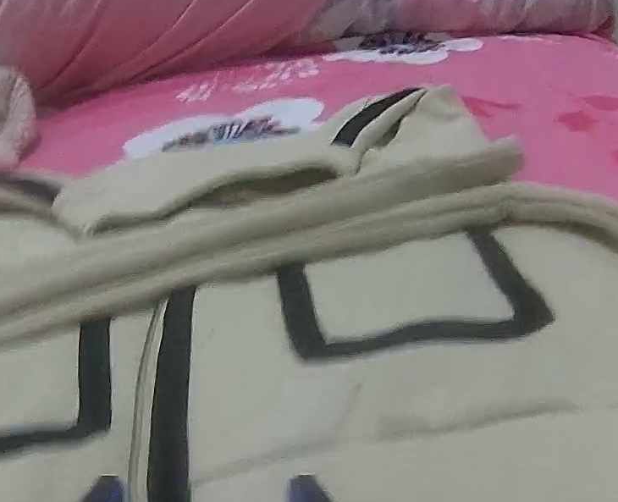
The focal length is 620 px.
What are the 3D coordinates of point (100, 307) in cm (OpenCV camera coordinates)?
(-10.6, 2.8, 31.2)

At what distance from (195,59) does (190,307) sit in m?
0.587

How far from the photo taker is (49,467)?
219mm

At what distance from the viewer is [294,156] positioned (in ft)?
1.438

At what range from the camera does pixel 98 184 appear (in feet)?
1.497

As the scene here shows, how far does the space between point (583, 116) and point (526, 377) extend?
417 millimetres

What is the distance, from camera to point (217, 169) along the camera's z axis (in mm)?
446

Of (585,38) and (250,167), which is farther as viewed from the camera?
(585,38)

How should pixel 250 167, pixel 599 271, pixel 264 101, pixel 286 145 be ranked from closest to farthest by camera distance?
pixel 599 271 < pixel 250 167 < pixel 286 145 < pixel 264 101

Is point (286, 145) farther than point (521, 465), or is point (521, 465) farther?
point (286, 145)

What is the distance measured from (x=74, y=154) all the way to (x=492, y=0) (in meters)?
0.654

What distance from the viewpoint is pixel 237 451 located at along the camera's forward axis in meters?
0.213

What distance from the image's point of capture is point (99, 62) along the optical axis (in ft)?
2.546

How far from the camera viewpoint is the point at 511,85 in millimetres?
673

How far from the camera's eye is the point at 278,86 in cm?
73.1

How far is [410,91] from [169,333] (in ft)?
1.087

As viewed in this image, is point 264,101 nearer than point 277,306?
No

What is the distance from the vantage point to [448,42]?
35.16 inches

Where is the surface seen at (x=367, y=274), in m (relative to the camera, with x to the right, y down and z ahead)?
(0.029, 0.011, 0.319)

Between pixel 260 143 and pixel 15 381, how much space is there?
28.4 cm

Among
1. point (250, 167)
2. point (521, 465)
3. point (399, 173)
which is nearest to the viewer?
point (521, 465)

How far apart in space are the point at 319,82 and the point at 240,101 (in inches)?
3.90

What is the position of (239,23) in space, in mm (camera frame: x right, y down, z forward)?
(-82, -299, 793)
